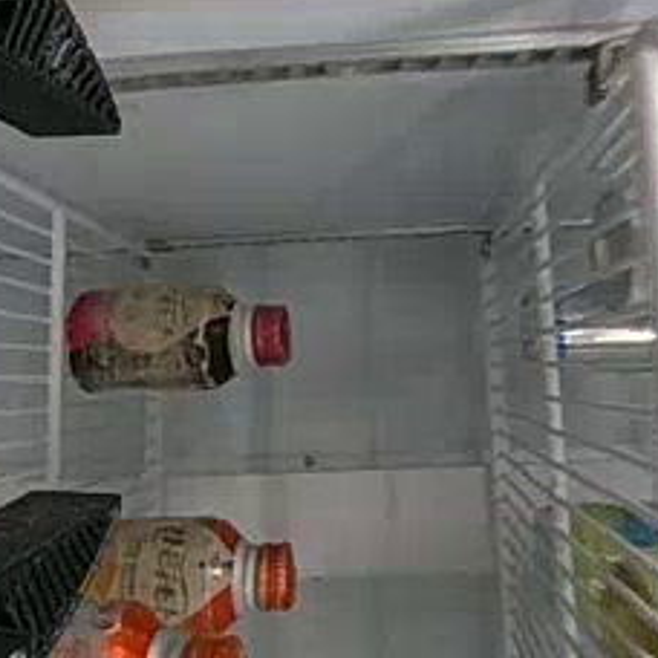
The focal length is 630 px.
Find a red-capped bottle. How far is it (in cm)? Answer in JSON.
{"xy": [168, 336], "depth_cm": 35.9}
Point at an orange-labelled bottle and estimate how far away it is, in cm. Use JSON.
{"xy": [180, 578], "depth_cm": 34.4}
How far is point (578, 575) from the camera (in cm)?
30.8
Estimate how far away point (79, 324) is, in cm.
36.6
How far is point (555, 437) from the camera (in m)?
0.329
